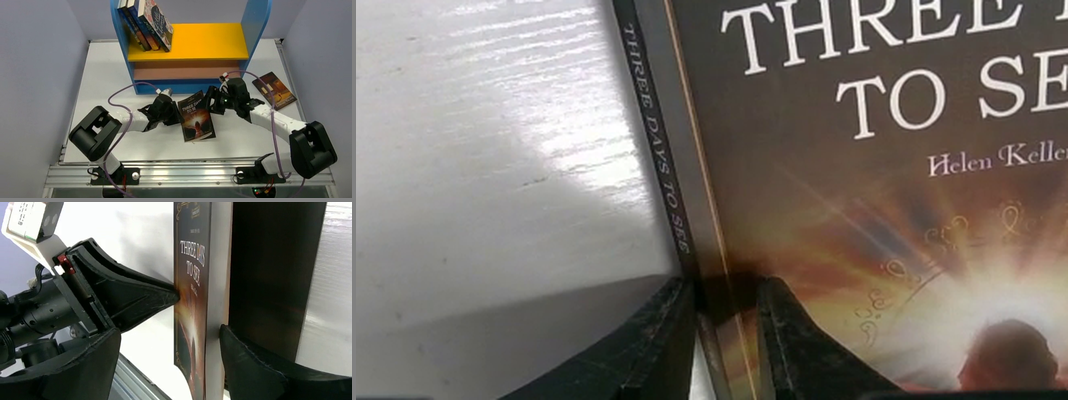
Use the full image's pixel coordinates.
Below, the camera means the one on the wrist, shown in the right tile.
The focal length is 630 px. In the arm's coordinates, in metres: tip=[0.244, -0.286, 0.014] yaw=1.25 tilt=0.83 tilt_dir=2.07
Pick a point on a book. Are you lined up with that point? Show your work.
Book: at (954, 81)
Spot straight below the gripper: (722, 287)
Gap right in the image: about 0.032 m
Gap up in the image: about 0.049 m
Image right, in the arm's axes = (cos(yaw), sin(yaw)) = (cos(1.25), sin(1.25)) = (0.315, 0.949)
Image up, in the arm's axes = (-sin(yaw), cos(yaw)) = (-0.949, 0.315)
Move = gap right * image right + gap up * image up = 0.032 * (0.315, 0.949) + 0.049 * (-0.949, 0.315) = (-0.036, 0.046) m
New position = tip + move = (0.244, -0.286) + (-0.036, 0.046) = (0.208, -0.240) m
Length of the move = sqrt((-0.036)^2 + 0.046^2) = 0.058 m
Lined up (within 0.02 m)? 0.058 >= 0.02, so no
